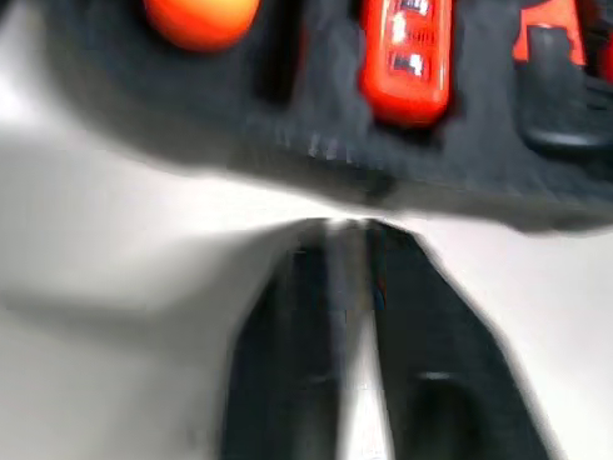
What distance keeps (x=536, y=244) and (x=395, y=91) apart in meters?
0.054

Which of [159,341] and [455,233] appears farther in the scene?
[455,233]

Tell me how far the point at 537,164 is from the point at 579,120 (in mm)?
16

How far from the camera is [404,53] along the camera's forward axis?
0.091 metres

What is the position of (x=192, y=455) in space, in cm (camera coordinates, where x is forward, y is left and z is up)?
(8.7, 2.0, -3.9)

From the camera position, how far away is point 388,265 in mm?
87

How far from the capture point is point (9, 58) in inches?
3.67

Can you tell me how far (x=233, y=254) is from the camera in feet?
0.319

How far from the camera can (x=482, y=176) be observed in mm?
93

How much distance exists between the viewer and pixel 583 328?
0.112 m

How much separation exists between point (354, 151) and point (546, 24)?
0.056 metres

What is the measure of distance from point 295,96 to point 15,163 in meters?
0.053

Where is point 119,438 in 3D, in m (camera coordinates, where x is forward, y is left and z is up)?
(0.085, 0.032, -0.035)

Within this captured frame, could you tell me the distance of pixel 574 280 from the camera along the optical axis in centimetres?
11.5

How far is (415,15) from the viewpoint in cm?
9.4

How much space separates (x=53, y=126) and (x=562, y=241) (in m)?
0.114

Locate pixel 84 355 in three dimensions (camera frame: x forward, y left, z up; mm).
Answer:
(87, 39, -22)

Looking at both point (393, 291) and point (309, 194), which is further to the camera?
point (309, 194)

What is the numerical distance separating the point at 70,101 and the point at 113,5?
0.020 meters

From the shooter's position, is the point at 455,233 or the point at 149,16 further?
the point at 455,233

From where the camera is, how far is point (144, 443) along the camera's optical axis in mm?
85
